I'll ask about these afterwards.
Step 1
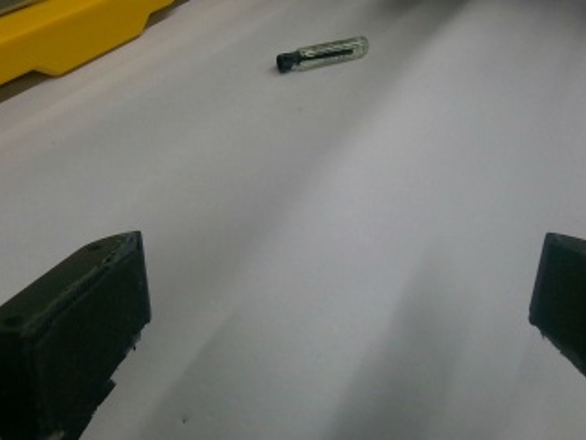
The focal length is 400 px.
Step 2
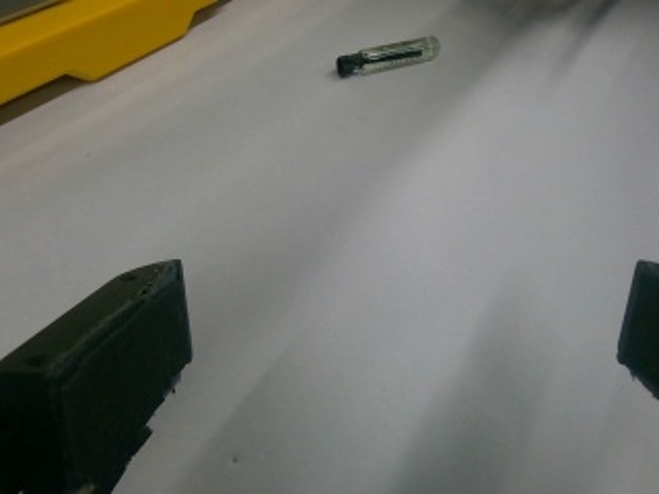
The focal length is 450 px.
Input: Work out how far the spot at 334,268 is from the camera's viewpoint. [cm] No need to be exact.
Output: 15
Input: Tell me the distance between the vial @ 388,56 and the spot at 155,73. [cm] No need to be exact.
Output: 10
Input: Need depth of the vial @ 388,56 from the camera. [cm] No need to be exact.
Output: 20
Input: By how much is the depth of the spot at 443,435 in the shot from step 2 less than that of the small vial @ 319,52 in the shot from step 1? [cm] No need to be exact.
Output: 8
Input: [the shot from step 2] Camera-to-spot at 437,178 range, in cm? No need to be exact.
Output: 17
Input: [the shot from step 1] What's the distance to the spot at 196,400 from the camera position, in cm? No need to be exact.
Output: 11
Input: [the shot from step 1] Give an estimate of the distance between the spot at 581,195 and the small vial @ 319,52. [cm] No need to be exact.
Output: 14
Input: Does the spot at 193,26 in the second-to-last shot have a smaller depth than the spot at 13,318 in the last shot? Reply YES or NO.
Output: NO
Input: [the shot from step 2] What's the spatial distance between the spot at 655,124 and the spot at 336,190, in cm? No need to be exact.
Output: 16
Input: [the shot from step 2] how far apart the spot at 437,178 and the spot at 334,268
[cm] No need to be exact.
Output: 6
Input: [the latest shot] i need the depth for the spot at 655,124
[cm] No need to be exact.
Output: 20
